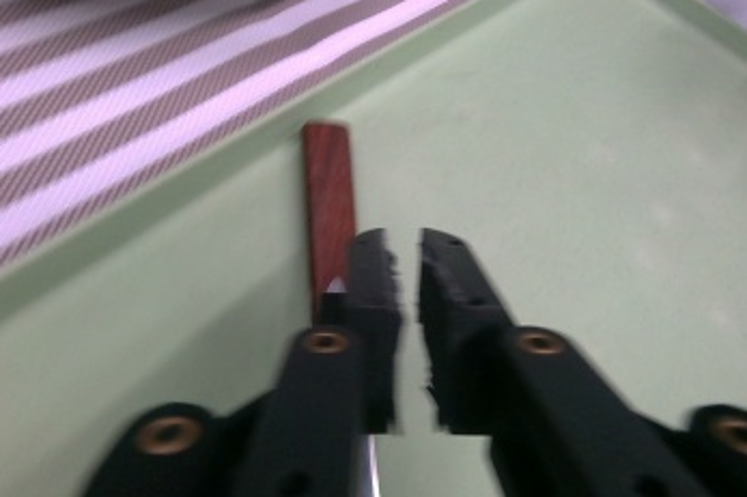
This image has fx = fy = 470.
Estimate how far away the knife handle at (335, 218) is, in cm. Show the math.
Physical size ≈ 1.4 cm
Edge pixels: (308, 220), (353, 218)
Size in pixels = √((353 − 308)² + (220 − 218)²) = 45 px
Depth = focal length × physical size ÷ size in pixels = 470 × 1.4 ÷ 45 = 14.6 cm
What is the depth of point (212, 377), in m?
0.123
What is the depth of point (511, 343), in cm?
7.0
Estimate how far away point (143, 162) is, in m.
0.150
